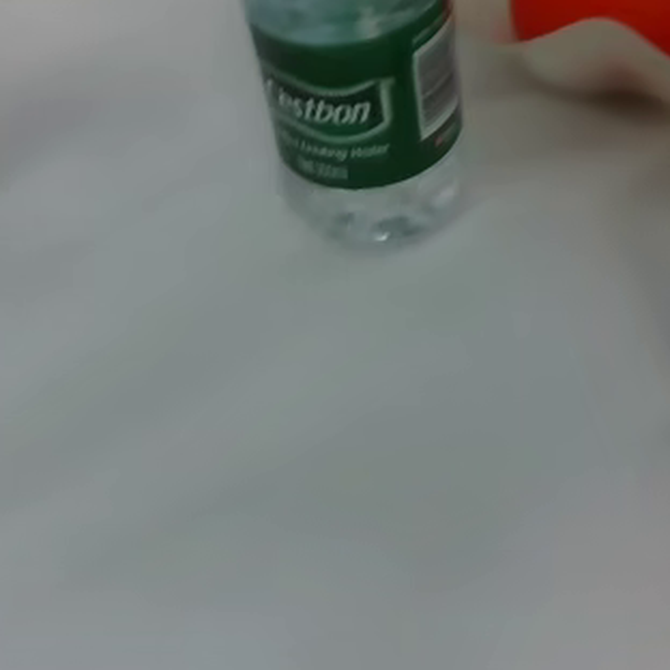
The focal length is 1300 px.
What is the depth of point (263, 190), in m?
0.444
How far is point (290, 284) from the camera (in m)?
0.415
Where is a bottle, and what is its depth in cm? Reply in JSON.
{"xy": [348, 11], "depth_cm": 34.8}
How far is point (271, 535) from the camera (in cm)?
35.8
